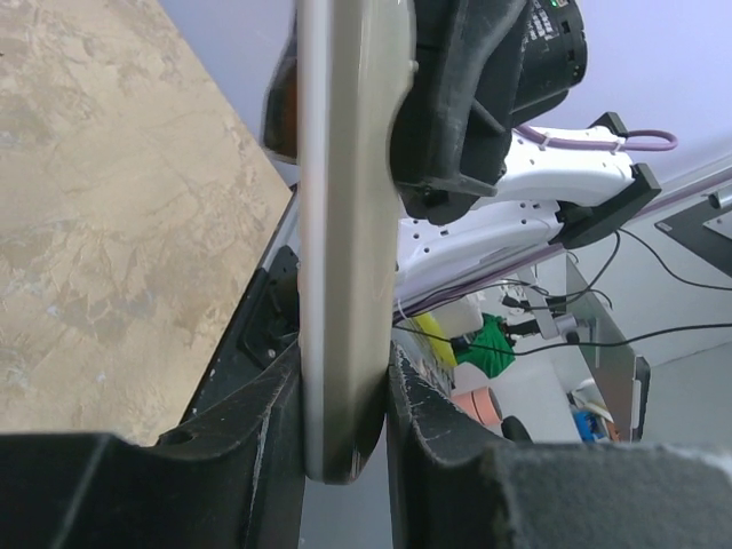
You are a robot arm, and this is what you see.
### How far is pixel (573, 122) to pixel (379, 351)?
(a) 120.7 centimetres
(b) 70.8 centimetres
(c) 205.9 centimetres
b

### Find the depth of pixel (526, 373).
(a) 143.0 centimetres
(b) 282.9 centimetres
b

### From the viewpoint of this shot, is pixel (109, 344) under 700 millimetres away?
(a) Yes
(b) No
a

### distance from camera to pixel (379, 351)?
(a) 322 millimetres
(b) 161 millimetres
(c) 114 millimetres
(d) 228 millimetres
c

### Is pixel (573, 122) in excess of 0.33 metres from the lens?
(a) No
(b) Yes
b

